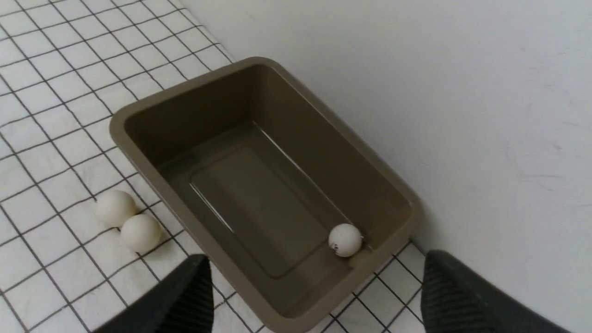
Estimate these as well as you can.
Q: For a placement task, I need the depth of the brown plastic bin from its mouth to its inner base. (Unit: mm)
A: about 95 mm
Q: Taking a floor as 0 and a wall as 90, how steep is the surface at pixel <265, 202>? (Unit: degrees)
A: about 1°
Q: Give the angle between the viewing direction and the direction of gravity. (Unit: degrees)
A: about 38°
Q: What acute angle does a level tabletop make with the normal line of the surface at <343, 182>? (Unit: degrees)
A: about 6°
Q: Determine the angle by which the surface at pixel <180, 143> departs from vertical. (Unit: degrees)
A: about 12°
